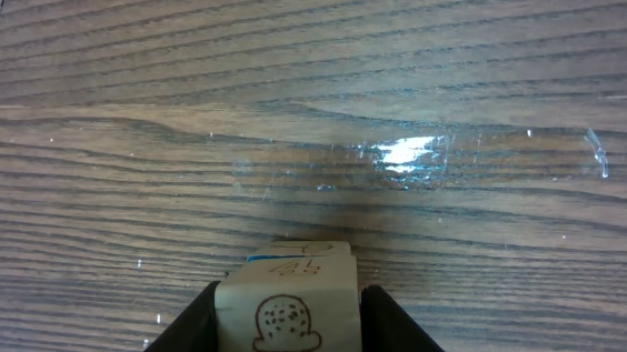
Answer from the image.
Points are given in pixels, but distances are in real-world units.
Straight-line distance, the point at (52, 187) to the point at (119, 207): 0.032 m.
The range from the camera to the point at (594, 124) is 0.125 m.
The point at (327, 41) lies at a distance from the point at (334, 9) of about 0.013 m.
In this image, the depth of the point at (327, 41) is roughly 0.138 m.
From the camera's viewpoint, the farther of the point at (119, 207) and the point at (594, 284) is the point at (119, 207).
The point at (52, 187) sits 0.148 m from the camera.
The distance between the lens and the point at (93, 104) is 0.147 m.
